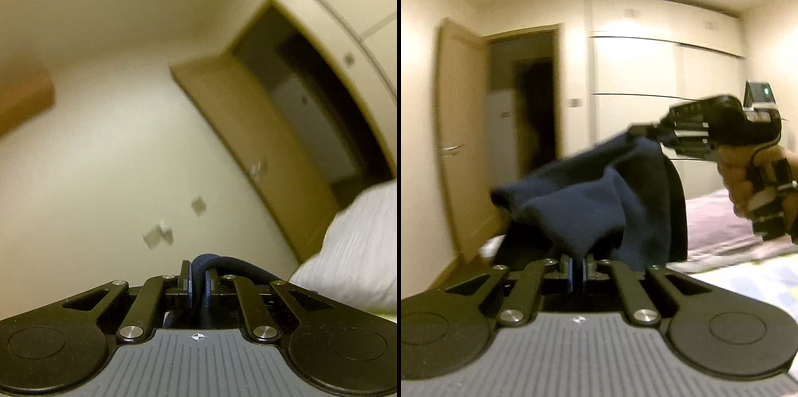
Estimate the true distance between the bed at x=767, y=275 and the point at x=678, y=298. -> Approximately 1165 mm
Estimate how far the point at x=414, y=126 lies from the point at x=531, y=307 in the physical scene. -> Approximately 1515 mm
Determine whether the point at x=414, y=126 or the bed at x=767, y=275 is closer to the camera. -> The bed at x=767, y=275
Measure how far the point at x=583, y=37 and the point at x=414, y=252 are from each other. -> Approximately 2306 mm
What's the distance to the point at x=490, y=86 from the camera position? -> Approximately 1997 mm
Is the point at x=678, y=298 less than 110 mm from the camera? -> Yes
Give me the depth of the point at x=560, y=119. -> Approximately 2050 mm
